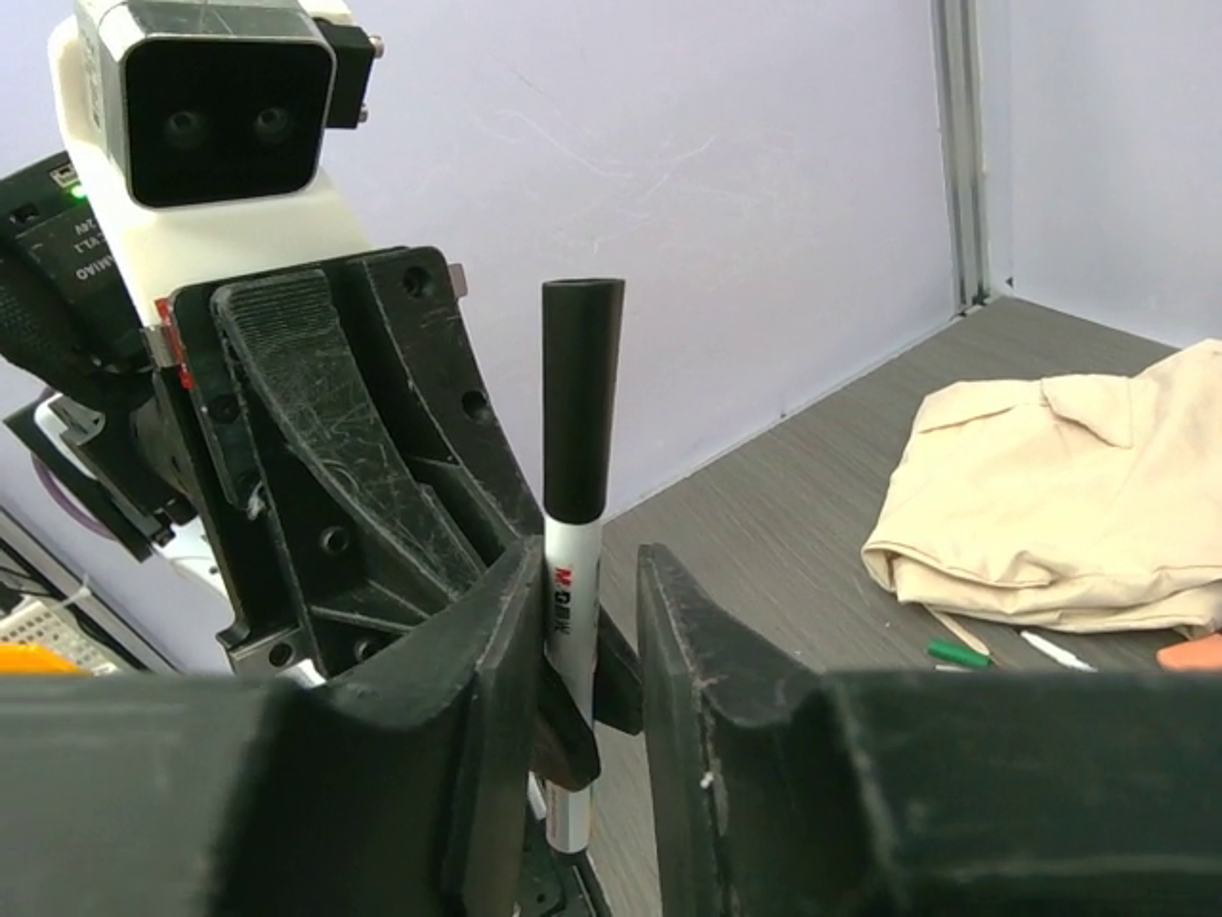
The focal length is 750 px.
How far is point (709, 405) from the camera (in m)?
0.882
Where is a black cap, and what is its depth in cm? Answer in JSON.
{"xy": [583, 310], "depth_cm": 10.9}
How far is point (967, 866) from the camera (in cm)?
2.9
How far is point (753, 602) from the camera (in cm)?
65.7
